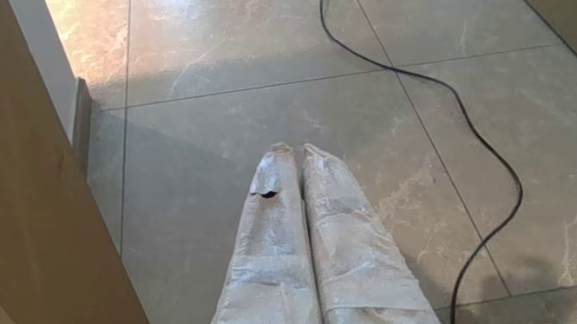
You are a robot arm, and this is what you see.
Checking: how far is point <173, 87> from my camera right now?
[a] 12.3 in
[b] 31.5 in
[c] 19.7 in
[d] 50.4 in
[d]
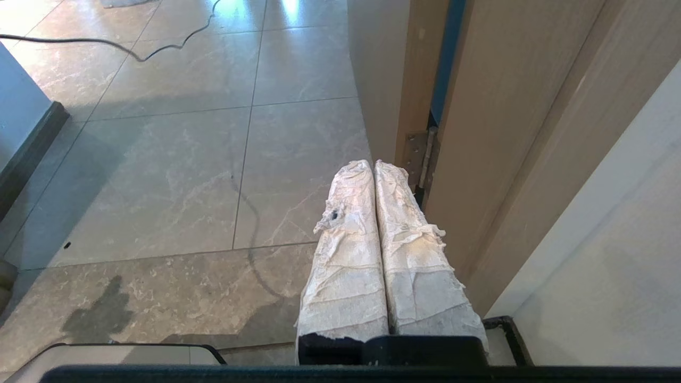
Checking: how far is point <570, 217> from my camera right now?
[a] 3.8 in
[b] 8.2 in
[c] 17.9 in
[c]
